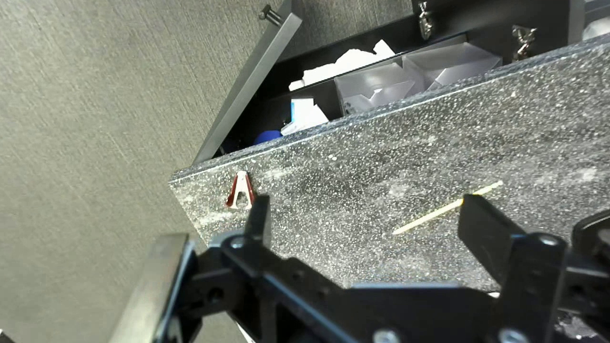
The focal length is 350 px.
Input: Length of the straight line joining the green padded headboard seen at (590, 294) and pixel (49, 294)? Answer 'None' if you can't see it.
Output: None
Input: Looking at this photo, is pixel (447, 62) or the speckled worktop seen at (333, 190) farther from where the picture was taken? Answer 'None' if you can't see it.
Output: Pixel (447, 62)
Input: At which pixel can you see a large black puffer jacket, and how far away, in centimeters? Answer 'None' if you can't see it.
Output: None
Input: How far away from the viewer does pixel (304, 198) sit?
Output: About 55.6 centimeters
